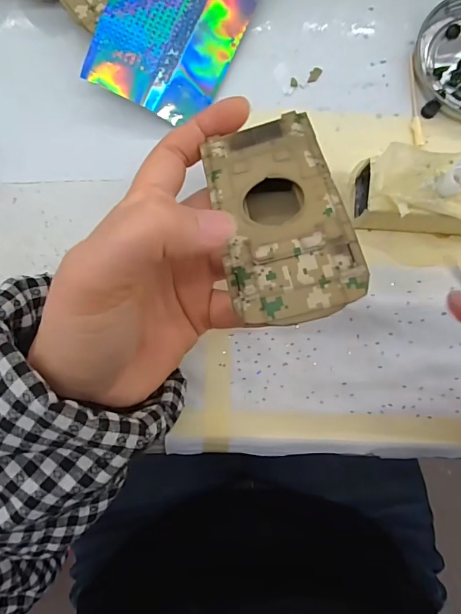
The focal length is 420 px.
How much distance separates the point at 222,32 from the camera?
0.249 meters

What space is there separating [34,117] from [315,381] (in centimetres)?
23.4

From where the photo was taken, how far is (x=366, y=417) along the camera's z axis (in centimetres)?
23.9

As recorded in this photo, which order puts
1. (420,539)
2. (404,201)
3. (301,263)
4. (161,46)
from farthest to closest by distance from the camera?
(420,539) > (161,46) > (404,201) > (301,263)

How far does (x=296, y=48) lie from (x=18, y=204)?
0.642ft

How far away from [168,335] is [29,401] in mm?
66

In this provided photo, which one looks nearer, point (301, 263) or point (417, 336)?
point (301, 263)

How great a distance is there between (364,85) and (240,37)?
0.081m

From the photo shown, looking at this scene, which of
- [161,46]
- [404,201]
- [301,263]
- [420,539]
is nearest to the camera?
[301,263]

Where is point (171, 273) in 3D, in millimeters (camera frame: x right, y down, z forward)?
(-28, -15, 191)

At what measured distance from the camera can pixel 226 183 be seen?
0.588 ft

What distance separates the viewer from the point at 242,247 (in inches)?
6.39

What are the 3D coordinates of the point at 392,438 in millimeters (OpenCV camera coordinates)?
(91, 75, 241)

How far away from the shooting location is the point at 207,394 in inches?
9.31

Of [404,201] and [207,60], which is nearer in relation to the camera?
[404,201]

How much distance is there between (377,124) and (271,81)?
0.070 meters

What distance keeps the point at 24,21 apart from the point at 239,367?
25.4 cm

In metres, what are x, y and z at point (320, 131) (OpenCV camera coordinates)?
(0.054, -0.107, 0.256)

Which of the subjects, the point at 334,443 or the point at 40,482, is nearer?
the point at 40,482

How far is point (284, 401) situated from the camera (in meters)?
0.239

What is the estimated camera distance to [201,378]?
0.236 metres

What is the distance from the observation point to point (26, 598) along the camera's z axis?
22.5cm

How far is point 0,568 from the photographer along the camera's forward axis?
0.197 m
